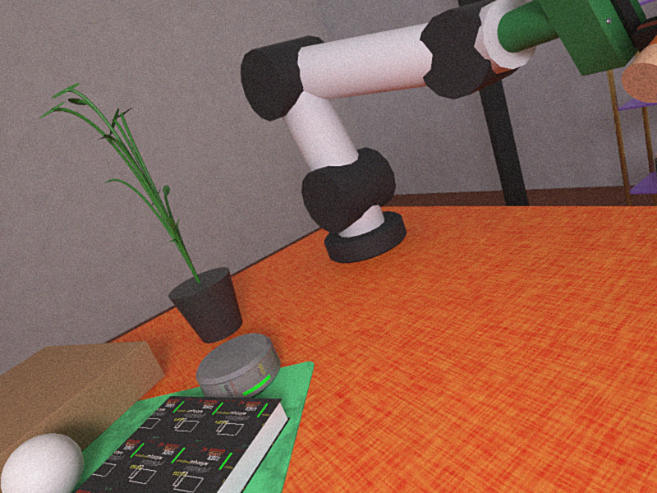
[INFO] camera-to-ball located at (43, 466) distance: 36 centimeters
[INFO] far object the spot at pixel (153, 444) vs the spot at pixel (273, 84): the spot at pixel (273, 84)
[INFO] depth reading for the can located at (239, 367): 43 centimeters
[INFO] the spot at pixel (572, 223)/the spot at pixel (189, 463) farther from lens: the spot at pixel (572, 223)
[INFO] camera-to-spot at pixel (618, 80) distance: 213 centimeters
